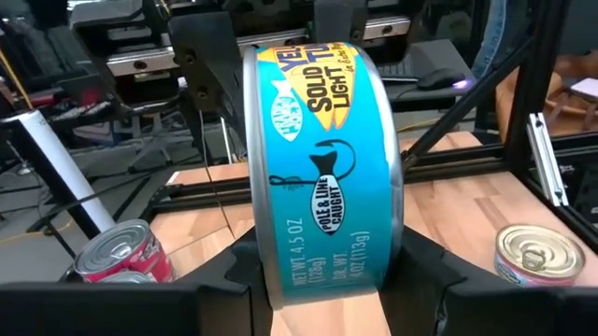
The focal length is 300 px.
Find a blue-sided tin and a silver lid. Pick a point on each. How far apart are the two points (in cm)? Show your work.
Blue-sided tin: pixel (327, 174), depth ≈ 7.0 cm
Silver lid: pixel (119, 241), depth ≈ 36.1 cm
Offset in the image plane ≈ 24.0 cm
Depth offset = 36.1 − 7.0 = 29.1 cm
Distance = √(offset in the image plane² + depth offset²) = √(24.0² + 29.1²) = 37.7 cm
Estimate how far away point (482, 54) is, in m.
1.12
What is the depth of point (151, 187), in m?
2.62
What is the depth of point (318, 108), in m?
0.07
